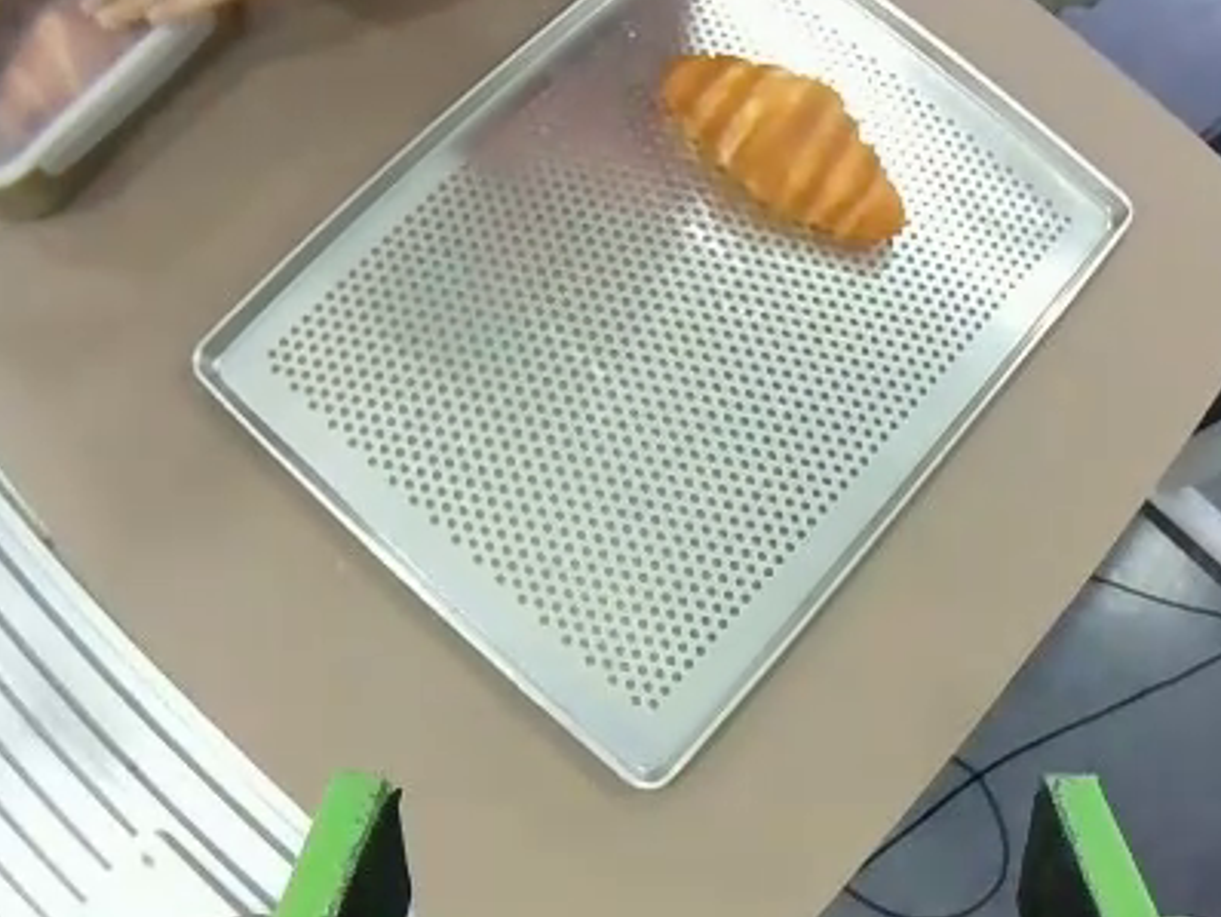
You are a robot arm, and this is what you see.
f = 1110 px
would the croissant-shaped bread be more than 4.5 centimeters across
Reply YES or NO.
YES
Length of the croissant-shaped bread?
14.2 centimeters
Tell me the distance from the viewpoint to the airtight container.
50.1 centimeters
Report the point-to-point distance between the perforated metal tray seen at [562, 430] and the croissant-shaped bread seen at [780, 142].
17.5 centimeters
